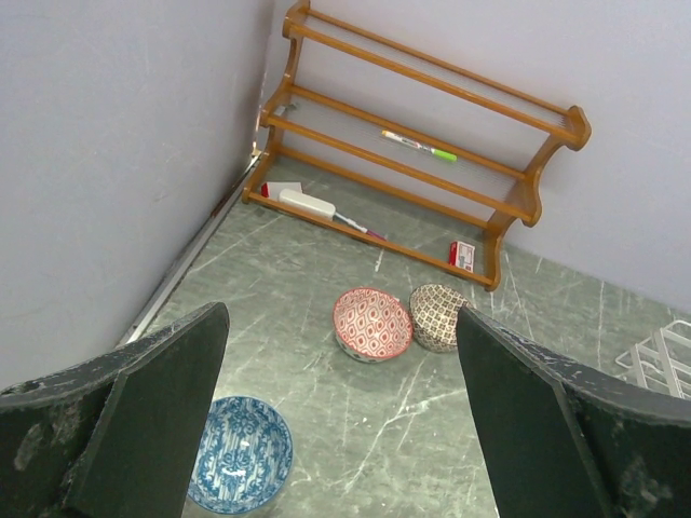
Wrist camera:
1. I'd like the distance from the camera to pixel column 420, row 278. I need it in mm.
Around 764 millimeters.
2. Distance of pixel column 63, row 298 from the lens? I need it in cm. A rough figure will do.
Around 40 centimeters.
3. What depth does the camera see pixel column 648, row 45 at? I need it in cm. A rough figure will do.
Around 63 centimeters.
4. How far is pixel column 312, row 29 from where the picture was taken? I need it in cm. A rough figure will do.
Around 68 centimeters.
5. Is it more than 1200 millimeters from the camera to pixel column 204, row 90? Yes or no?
No.
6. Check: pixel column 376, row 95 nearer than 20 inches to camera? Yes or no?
No.
